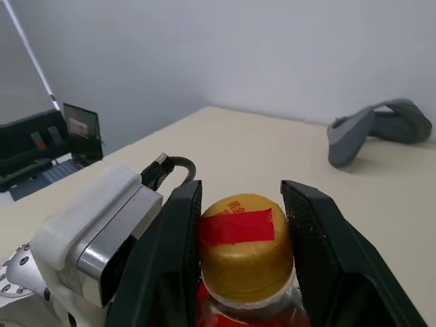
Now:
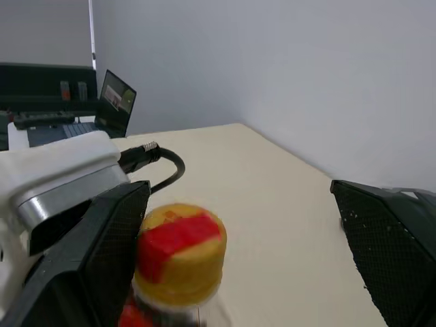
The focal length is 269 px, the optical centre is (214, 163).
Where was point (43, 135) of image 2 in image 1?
[26, 190]
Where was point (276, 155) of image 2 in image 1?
[252, 122]
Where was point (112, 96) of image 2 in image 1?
[77, 127]
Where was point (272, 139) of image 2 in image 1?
[243, 109]
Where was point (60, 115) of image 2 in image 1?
[36, 164]
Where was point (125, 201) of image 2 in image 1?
on the gripper
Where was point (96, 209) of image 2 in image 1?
on the gripper
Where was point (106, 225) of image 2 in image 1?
on the gripper
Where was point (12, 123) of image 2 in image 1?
out of view
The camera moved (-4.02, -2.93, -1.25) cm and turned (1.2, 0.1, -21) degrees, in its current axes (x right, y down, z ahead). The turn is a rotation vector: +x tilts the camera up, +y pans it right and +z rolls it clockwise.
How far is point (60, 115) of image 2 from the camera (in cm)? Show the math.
Match in image 1: (36, 164)
Lens distortion: small
Corrected for the turn = (36, 164) rotated by (-1.2, -0.1, 21) degrees = (46, 106)
Shift in x = 46 - 60 = -14 px
Pixels from centre = 46 - 214 = -168 px
Depth = (focal length * move right - pixels from centre * move ahead) / shift = (269 * (-4.02) - (-168) * (-1.25)) / (-14) = (-1081.38 - 210) / (-14) = -1291.38 / (-14) = 92.2 cm
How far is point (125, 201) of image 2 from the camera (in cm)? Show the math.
Match in image 1: it moves with the camera, so can't triangulate
Estimated depth ~ 7.8 cm
